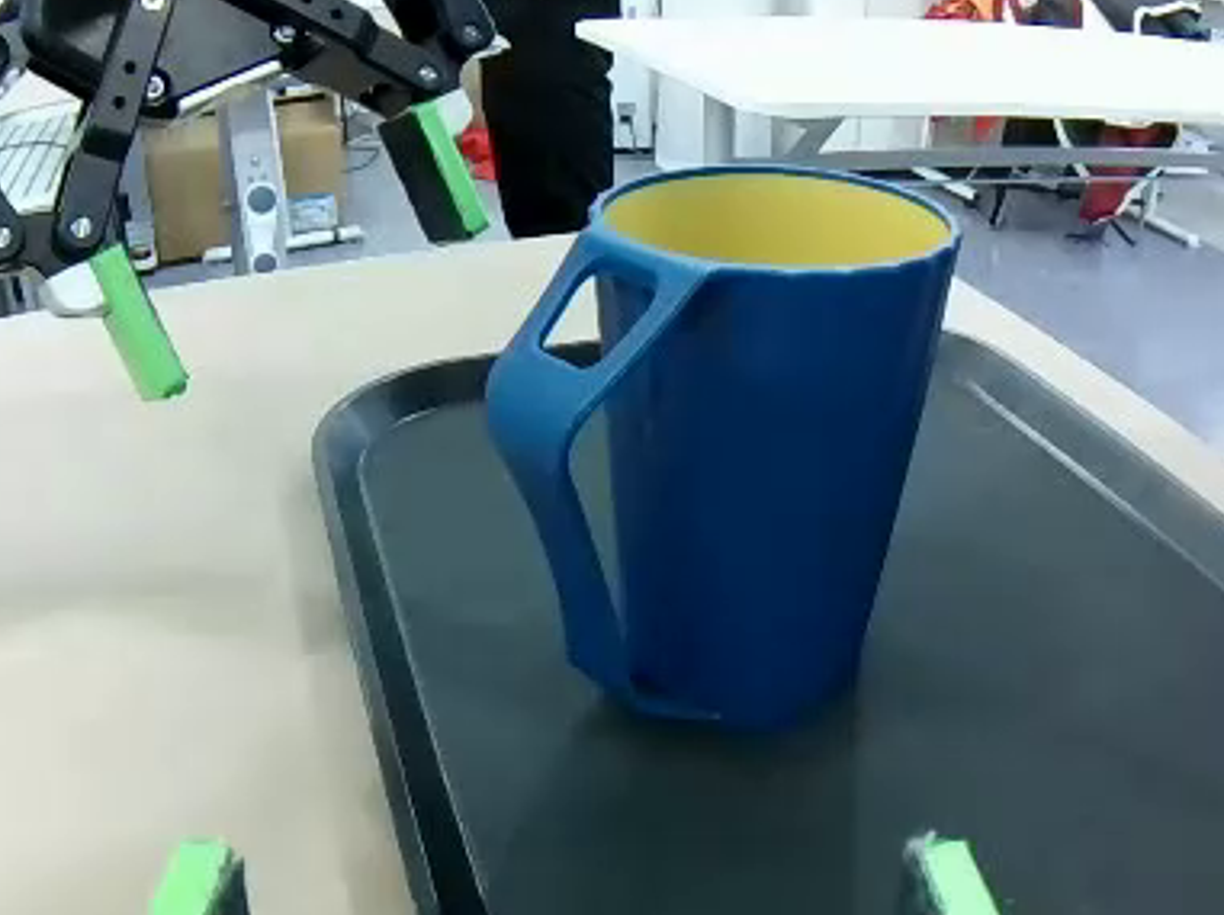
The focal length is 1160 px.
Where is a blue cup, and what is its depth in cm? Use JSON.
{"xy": [769, 296], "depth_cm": 20.6}
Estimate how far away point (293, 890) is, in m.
0.240
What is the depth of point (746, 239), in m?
0.267
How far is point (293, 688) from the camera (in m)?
0.296
